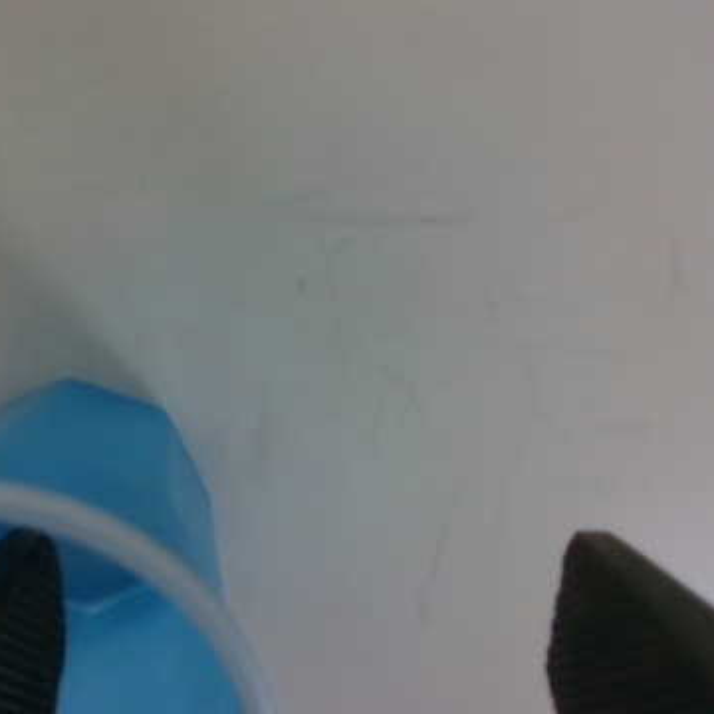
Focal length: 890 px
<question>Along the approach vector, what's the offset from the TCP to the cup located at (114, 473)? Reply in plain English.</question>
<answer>The cup located at (114, 473) lies ahead of the gripper tips, along the gripper axis, by 37 millimetres.</answer>
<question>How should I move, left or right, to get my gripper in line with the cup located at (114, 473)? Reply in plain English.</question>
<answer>The side of the gripper that the cup located at (114, 473) is on is the left.</answer>
